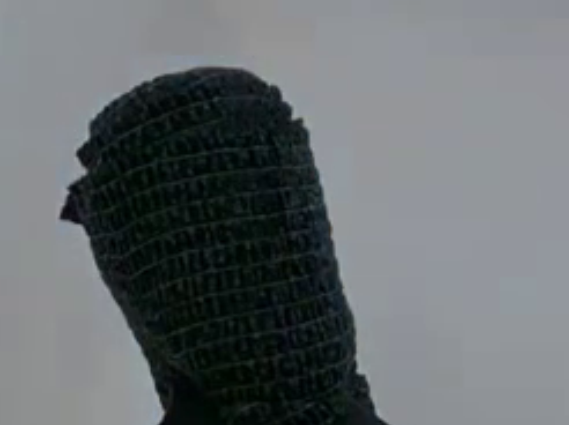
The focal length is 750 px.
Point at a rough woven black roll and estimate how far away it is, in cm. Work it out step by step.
Pixel: (195, 204)
Edges: (129, 322), (326, 215)
Size in pixels = √((326 − 129)² + (322 − 215)²) = 224 px
Real size ≈ 3.1 cm
Depth = focal length × real size / size in pixels = 750 × 3.1 / 224 = 10.4 cm
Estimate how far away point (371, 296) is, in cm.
29.7
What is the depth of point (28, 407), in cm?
30.7
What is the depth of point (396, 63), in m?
0.334
